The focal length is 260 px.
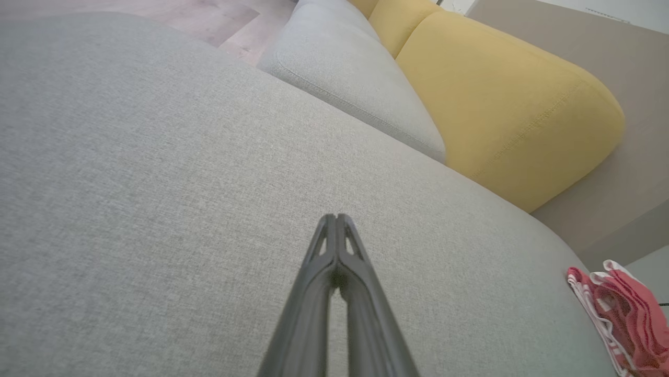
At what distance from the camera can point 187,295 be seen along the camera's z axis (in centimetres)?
14.4

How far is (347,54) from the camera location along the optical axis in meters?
0.76

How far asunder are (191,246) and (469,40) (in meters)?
1.13

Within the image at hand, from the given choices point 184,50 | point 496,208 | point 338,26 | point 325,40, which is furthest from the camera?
point 338,26

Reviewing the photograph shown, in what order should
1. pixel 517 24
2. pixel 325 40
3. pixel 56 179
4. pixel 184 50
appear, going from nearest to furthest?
pixel 56 179, pixel 184 50, pixel 325 40, pixel 517 24

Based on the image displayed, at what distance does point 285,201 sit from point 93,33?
0.948 ft

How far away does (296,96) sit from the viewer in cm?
38.4

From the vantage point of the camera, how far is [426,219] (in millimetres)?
306

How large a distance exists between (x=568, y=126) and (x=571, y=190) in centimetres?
25.9

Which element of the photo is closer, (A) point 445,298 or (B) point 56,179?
(B) point 56,179

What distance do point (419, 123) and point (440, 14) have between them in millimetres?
908

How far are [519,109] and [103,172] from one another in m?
0.80

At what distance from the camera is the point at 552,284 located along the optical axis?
365mm

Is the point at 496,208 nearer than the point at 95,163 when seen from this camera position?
No

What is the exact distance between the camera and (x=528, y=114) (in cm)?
60.5

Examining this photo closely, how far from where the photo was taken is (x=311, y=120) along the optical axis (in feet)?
1.11

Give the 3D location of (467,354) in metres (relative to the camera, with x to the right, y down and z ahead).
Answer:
(0.113, 0.132, 0.213)

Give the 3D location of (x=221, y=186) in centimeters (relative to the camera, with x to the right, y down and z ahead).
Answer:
(-8.8, -1.0, 19.8)

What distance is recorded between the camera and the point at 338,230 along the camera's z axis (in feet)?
0.30

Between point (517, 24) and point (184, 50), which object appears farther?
point (517, 24)

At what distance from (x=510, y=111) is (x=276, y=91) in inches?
24.11

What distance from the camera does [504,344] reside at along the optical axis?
0.786ft

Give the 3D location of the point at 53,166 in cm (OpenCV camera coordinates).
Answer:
(-17.5, -2.1, 15.0)
